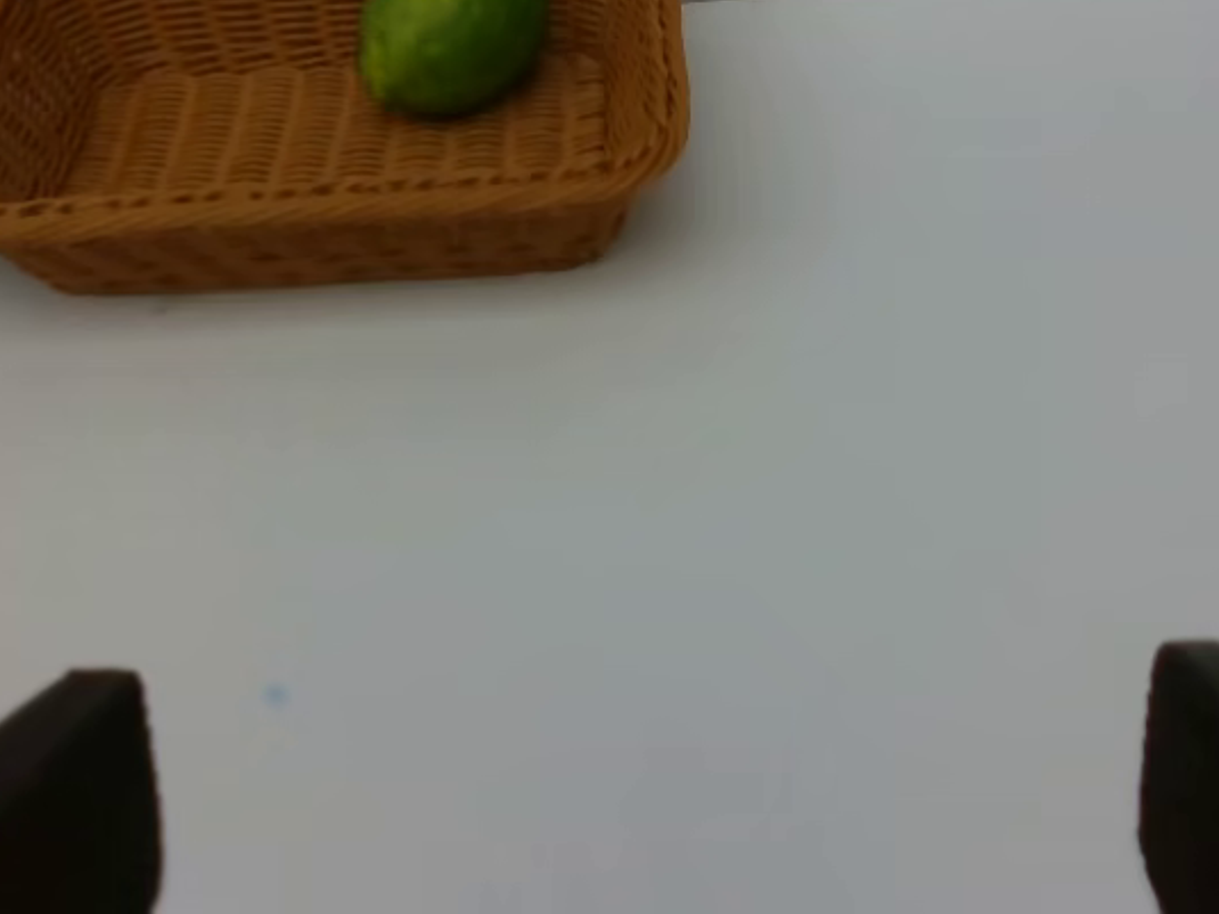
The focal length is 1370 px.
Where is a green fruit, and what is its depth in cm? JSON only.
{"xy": [454, 23], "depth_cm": 57.4}
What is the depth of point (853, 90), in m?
0.612
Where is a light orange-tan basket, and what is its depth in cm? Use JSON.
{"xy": [151, 117], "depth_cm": 63.1}
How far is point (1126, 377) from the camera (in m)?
0.483
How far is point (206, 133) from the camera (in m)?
0.620
